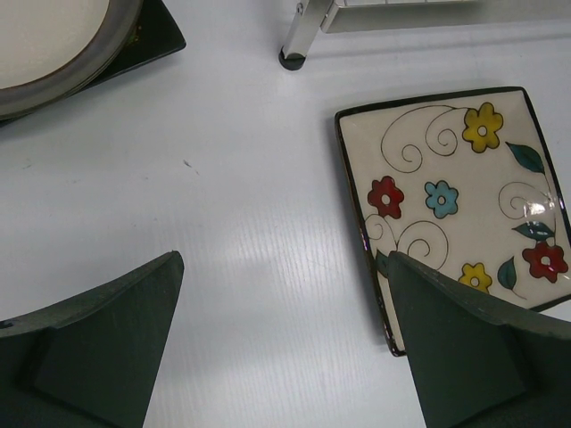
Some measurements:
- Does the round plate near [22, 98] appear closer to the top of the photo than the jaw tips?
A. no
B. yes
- B
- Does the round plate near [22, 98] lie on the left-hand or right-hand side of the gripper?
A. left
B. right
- A
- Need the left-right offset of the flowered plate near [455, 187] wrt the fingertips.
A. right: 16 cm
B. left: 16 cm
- A
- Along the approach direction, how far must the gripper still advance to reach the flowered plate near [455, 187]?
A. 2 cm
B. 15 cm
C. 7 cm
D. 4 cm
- B
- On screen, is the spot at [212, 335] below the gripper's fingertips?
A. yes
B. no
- A
